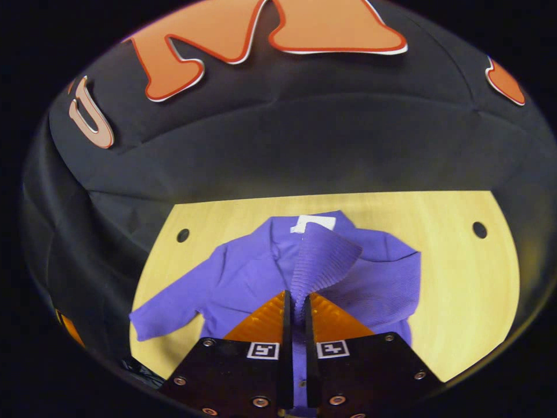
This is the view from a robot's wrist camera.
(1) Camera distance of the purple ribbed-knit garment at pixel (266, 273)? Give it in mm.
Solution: 357
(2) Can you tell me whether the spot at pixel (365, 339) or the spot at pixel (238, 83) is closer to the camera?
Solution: spot at pixel (365, 339)
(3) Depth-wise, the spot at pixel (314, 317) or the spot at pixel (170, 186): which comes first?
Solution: spot at pixel (314, 317)
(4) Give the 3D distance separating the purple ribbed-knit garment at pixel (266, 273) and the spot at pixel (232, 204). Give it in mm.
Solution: 282
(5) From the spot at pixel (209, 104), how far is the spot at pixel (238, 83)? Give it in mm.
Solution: 61
